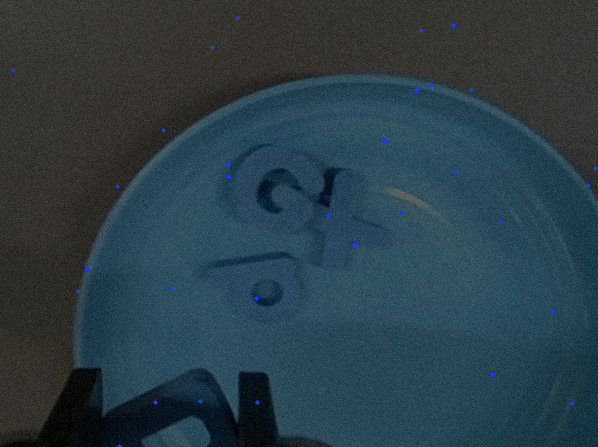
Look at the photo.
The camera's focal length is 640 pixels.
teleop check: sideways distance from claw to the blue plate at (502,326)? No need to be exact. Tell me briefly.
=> Looks like 12 centimetres right.
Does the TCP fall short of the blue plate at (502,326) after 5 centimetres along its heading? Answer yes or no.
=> Yes.
